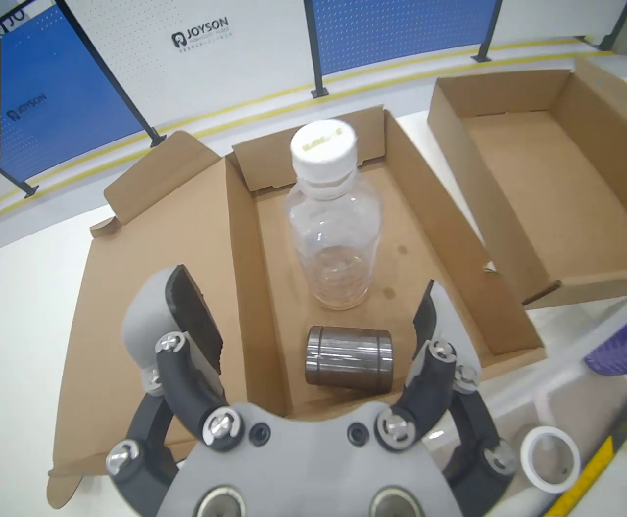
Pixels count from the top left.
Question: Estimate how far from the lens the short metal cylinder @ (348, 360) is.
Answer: About 19 centimeters

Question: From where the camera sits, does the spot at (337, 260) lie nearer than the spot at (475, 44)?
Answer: Yes

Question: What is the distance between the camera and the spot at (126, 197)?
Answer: About 32 centimeters

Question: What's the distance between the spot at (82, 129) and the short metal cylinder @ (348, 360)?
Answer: About 272 centimeters

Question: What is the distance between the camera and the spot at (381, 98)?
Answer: About 172 centimeters

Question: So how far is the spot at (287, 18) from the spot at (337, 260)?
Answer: About 212 centimeters

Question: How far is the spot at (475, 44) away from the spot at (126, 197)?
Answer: About 275 centimeters

